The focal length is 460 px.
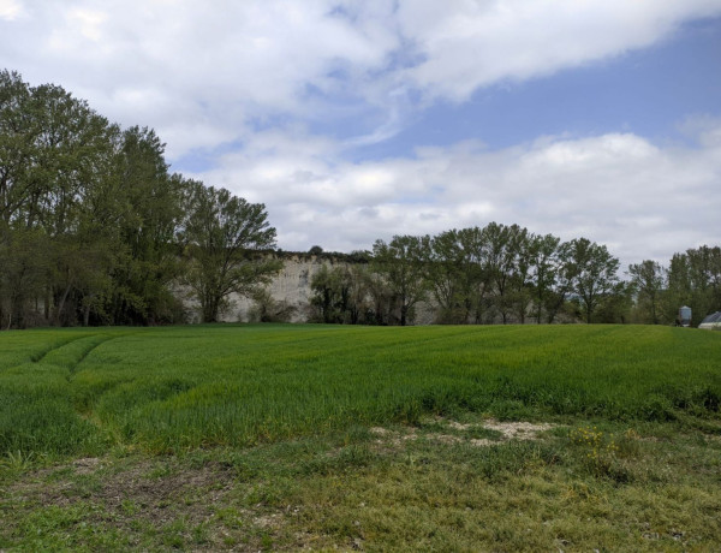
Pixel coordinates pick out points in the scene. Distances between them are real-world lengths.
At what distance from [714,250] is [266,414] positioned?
83575 mm

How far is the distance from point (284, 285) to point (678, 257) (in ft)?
200

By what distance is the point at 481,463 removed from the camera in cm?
523

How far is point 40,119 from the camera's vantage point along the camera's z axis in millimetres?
36750

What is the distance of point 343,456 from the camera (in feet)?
18.1

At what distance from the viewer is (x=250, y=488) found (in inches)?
190

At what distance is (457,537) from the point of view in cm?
362

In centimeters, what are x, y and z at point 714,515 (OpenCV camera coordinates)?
(308, 208, 403)

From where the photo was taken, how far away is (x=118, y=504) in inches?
180

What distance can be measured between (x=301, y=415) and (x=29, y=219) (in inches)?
1654

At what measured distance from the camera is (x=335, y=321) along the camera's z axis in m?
65.6

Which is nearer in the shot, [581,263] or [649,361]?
[649,361]

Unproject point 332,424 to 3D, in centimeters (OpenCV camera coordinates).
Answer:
(-44, 234, 729)

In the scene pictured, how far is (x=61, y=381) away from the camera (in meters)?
11.8

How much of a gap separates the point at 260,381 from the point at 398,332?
17109mm

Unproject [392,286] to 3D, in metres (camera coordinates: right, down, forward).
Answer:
(4.75, 1.52, 69.00)

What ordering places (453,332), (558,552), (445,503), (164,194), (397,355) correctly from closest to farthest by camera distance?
(558,552), (445,503), (397,355), (453,332), (164,194)

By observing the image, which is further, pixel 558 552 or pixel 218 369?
pixel 218 369

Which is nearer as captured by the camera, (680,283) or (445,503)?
(445,503)

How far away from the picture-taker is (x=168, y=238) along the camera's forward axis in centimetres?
5031

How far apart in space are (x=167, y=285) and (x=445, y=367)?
46635 mm

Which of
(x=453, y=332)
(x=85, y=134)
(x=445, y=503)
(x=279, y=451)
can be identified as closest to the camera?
(x=445, y=503)

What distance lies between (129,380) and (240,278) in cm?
4253
